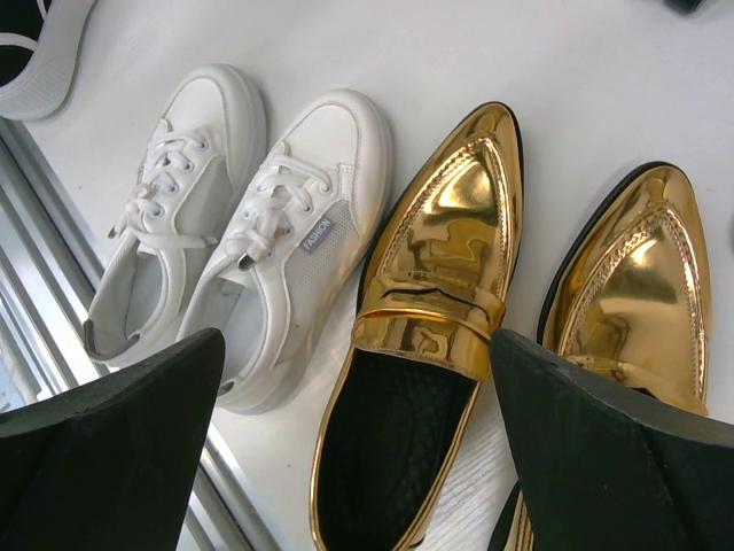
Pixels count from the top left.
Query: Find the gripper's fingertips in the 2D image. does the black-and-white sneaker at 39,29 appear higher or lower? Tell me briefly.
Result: In the 2D image, the black-and-white sneaker at 39,29 appears higher than the gripper's fingertips.
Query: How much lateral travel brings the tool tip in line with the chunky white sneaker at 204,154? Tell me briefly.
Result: 107mm to the left.
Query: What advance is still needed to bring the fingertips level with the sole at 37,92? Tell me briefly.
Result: Close to 296mm.
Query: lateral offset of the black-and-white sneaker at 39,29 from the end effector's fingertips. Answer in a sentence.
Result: It comes to 274mm to the left.
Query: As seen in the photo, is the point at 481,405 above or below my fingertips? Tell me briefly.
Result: In the photo, the point at 481,405 is below the fingertips.
